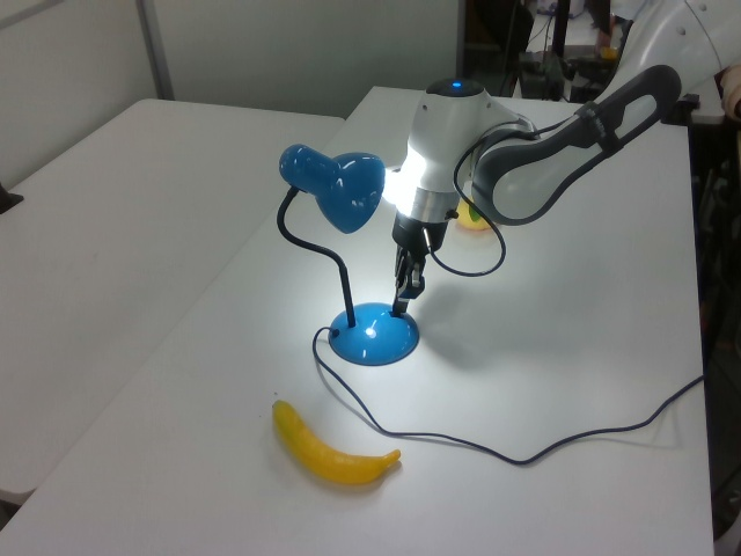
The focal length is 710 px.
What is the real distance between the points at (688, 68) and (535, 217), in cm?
23.3
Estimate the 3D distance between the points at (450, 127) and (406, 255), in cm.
21.2
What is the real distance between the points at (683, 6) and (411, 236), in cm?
42.1
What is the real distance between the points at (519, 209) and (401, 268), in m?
0.23
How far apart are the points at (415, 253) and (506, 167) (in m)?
0.21
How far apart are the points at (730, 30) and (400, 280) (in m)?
0.51
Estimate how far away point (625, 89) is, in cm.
78.2
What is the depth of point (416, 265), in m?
0.99
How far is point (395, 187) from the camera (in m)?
0.95
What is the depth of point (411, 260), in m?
0.98
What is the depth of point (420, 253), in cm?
97.3
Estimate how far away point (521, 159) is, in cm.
80.9
